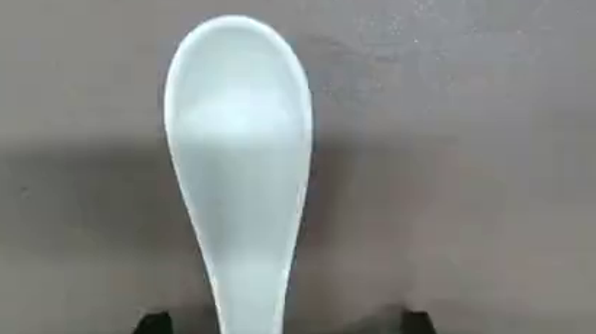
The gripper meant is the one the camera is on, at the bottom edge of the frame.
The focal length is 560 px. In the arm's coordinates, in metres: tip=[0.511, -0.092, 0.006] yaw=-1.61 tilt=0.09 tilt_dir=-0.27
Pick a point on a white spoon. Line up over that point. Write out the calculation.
White spoon: at (240, 147)
Spot straight below the gripper: (290, 330)
Gap right in the picture: about -0.012 m
Gap up in the picture: about 0.052 m
Picture right, in the arm's axes = (cos(yaw), sin(yaw)) = (cos(-1.61), sin(-1.61)) = (-0.039, -0.999)
Picture up, in the arm's axes = (-sin(yaw), cos(yaw)) = (0.999, -0.039)
Move = gap right * picture right + gap up * picture up = -0.012 * (-0.039, -0.999) + 0.052 * (0.999, -0.039) = (0.052, 0.010) m
New position = tip + move = (0.511, -0.092) + (0.052, 0.010) = (0.563, -0.082) m
Distance to move = sqrt(0.052^2 + 0.010^2) = 0.053 m
Lined up already (within 0.02 m)? 0.053 >= 0.02, so no
